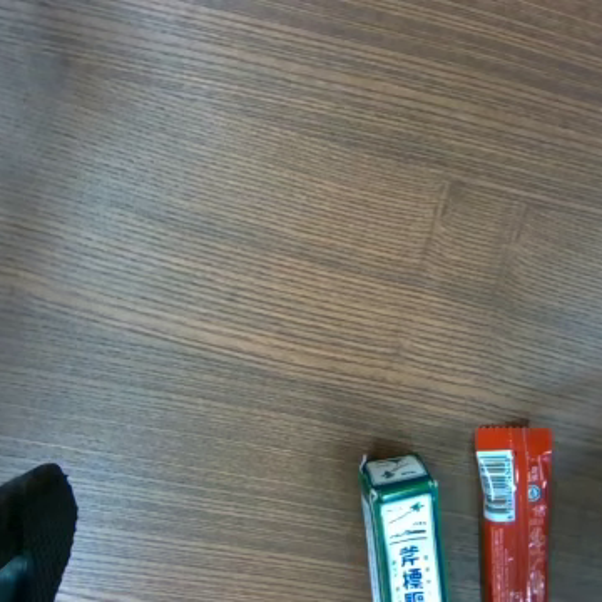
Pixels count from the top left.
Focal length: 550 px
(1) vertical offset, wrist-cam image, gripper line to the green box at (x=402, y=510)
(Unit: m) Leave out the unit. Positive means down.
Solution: 0.104
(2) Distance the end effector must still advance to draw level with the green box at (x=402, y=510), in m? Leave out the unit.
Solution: 0.093
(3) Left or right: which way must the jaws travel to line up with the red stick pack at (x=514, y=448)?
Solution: right
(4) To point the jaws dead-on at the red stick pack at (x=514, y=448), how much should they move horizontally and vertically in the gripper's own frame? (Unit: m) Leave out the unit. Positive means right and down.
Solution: (0.078, 0.097)
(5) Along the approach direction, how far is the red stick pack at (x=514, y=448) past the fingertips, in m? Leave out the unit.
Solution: 0.123
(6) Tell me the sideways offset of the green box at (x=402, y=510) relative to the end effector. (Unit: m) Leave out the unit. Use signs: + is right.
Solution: 0.024
